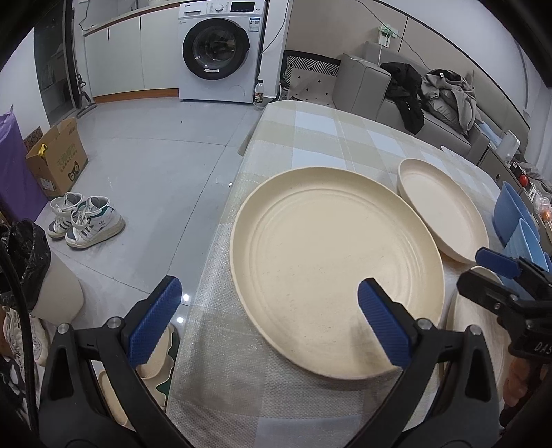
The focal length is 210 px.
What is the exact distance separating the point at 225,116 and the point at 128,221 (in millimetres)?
1174

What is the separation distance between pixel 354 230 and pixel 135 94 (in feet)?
8.694

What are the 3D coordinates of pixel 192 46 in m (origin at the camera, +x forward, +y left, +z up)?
(1.249, 0.620, 1.461)

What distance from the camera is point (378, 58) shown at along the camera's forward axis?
1346 millimetres

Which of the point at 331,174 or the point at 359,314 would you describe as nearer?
the point at 359,314

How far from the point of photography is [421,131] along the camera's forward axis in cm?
133.7

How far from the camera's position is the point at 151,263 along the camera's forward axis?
0.766m

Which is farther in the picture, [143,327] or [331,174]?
[331,174]

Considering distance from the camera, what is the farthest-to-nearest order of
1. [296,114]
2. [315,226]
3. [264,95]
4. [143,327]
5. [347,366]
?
1. [264,95]
2. [296,114]
3. [315,226]
4. [347,366]
5. [143,327]

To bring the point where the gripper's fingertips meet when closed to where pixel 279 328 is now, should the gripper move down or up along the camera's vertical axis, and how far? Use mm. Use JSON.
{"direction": "down", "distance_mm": 50}

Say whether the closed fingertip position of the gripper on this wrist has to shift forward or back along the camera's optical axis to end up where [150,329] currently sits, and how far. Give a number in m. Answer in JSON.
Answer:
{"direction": "back", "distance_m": 0.059}

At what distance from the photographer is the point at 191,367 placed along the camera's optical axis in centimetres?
12.0

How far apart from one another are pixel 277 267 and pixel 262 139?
0.217 metres

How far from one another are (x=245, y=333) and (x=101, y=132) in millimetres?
2135

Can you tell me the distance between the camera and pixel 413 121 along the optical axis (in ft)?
4.175

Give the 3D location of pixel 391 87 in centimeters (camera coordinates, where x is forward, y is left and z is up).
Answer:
(120.6, -99.4, 104.1)

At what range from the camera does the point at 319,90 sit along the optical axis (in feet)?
6.391

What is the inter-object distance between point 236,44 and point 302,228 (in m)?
1.693

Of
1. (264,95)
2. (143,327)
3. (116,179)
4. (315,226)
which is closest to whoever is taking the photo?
(143,327)

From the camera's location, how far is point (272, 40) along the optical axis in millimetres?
1244

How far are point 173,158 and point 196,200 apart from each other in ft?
1.403

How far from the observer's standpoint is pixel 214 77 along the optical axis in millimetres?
1460

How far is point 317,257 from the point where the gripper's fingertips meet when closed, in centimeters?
7.9

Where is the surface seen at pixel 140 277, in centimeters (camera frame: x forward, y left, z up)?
(71.7, 50.5, -23.5)

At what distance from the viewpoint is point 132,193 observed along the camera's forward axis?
0.991m

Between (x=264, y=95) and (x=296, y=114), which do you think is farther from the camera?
(x=264, y=95)

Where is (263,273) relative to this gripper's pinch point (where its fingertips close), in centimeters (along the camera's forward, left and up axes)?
(4.6, 0.2, -1.2)
